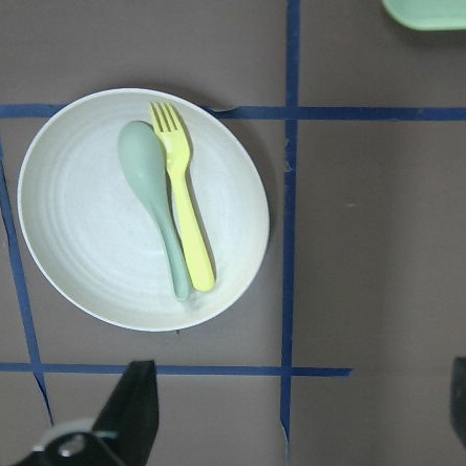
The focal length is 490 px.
Input: The plate at (94, 241) — how wide is it in reality?
Options: 31.9 cm | 19.7 cm | 12.2 cm | 7.6 cm
Output: 19.7 cm
Input: Give me the range from the camera to the plate at (94, 241).
Options: 287.9 cm | 80.0 cm | 151.7 cm | 42.1 cm
Output: 42.1 cm
